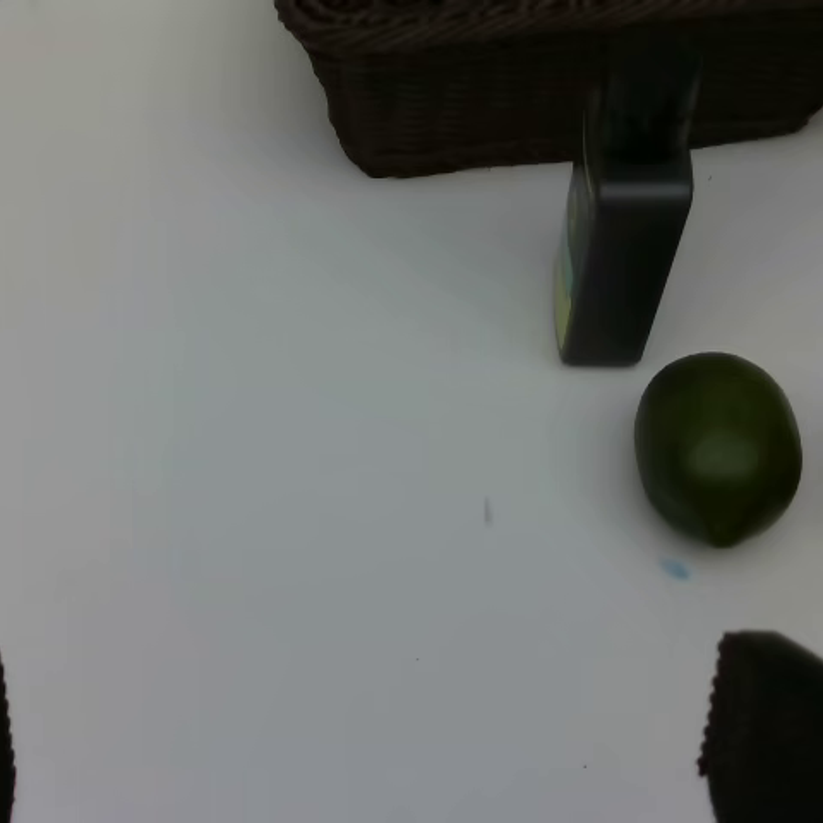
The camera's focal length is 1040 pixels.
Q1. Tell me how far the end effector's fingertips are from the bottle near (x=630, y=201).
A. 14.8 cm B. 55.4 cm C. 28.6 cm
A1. C

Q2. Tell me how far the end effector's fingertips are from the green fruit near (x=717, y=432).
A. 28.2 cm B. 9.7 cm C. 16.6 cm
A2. A

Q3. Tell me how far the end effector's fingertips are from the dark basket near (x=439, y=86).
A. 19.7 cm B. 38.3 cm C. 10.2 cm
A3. B

